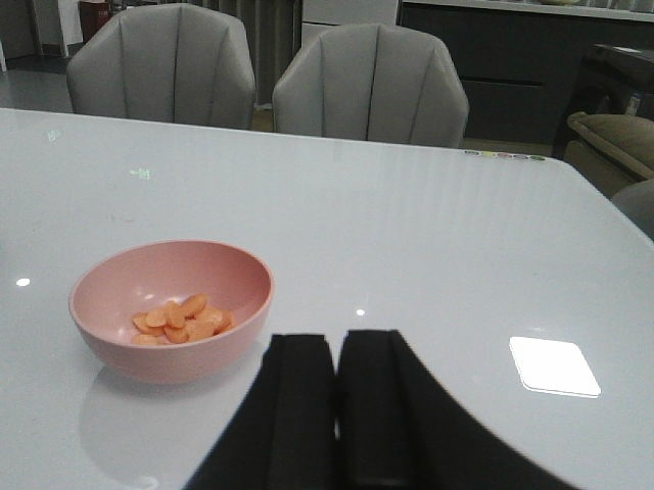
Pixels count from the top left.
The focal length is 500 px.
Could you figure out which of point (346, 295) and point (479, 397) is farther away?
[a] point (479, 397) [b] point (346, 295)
b

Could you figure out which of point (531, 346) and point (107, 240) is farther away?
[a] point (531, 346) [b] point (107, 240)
b

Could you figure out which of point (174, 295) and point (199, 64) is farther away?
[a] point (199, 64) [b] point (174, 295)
a

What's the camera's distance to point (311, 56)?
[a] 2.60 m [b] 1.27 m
b

